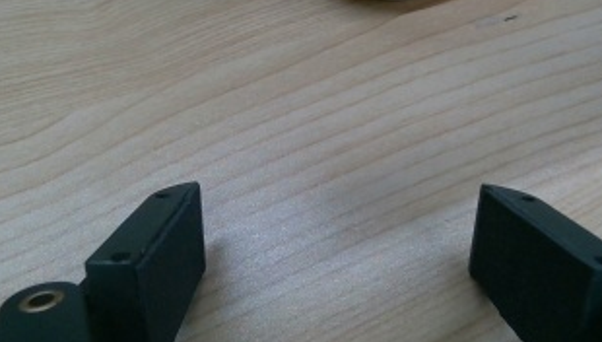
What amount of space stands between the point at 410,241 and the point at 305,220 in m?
0.028

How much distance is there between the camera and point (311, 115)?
131 millimetres

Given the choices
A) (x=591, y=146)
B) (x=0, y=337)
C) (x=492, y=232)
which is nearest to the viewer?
(x=0, y=337)

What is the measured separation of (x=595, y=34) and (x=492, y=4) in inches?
1.44

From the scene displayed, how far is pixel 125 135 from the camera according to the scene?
0.416 ft

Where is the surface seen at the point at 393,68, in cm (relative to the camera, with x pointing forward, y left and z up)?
(14.2, -3.1, 3.4)

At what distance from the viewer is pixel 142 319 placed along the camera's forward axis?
6.5 cm

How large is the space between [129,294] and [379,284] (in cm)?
6.2

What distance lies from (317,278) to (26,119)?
0.335 feet

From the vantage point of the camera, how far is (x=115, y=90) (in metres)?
0.136

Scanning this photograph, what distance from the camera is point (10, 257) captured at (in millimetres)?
107

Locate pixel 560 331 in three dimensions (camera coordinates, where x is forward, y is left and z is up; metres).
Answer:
(0.064, -0.040, -0.025)

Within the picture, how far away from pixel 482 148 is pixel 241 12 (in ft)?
0.314

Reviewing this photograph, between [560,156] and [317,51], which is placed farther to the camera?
[317,51]

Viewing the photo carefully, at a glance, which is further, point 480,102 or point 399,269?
point 480,102

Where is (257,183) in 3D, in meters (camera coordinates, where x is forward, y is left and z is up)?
(0.119, 0.012, -0.004)

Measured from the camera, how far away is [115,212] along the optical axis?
11.3 cm

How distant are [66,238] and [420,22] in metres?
0.134

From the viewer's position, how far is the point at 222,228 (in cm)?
11.2

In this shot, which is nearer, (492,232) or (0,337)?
(0,337)

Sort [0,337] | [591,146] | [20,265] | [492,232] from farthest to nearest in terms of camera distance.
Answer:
[591,146], [20,265], [492,232], [0,337]

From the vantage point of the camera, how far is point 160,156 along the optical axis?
0.404 ft

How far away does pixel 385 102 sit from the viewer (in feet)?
0.441
